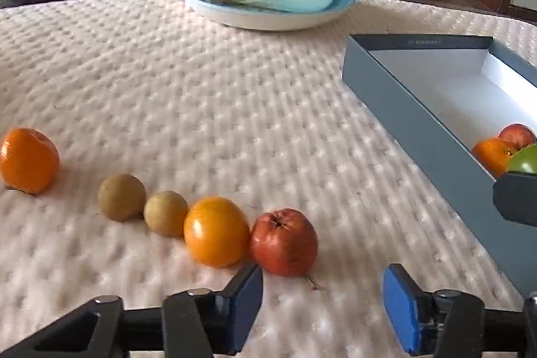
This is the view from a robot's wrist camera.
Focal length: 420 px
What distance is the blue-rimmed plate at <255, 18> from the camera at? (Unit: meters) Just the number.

0.382

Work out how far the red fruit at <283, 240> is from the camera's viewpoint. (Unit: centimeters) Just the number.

18.2

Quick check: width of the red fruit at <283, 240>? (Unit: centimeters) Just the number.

3.0

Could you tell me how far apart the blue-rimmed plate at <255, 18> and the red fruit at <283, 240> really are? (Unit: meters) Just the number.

0.272

